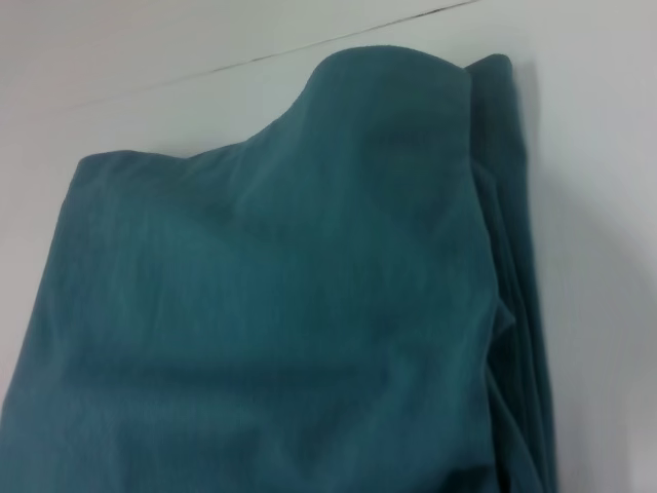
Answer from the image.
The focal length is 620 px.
Looking through the camera, the spot at pixel (430, 214) is about 22 centimetres away.
From the spot at pixel (314, 216) to the spot at pixel (621, 379) it is 12 centimetres.
In this image, the depth of the spot at pixel (314, 216) is roughly 23 centimetres.
The spot at pixel (430, 214) and the spot at pixel (285, 374) are 8 centimetres apart.
